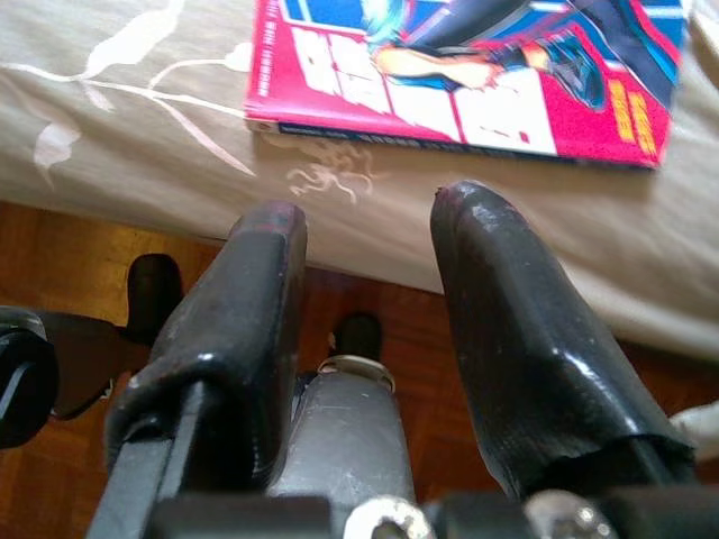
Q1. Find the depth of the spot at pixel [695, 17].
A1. It's 21.7 centimeters away.

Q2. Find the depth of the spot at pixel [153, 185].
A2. It's 25.8 centimeters away.

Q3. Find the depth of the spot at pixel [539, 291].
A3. It's 6.1 centimeters away.

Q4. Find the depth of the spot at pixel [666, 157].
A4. It's 22.6 centimeters away.

